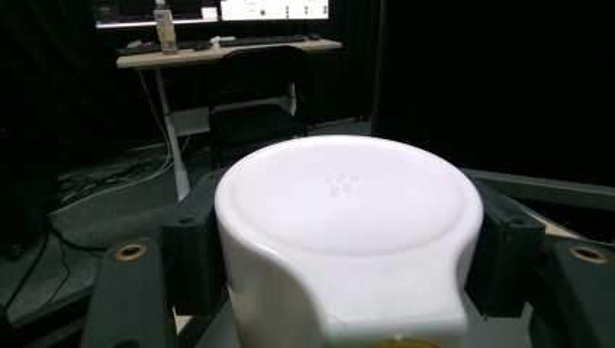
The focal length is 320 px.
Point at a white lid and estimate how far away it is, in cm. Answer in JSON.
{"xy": [348, 218], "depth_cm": 7.0}
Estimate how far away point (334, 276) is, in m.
0.055
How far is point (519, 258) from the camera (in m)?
0.070
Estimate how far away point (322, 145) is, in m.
0.101
